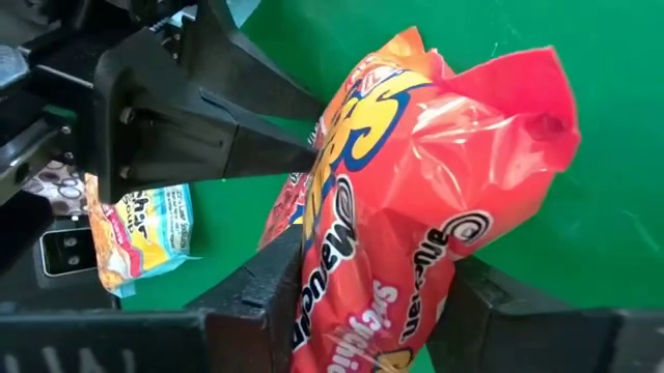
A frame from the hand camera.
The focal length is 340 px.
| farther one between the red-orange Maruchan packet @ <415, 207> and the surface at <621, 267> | surface at <621, 267> |
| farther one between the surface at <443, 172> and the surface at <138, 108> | surface at <138, 108> |
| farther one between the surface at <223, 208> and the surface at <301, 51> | surface at <223, 208> |
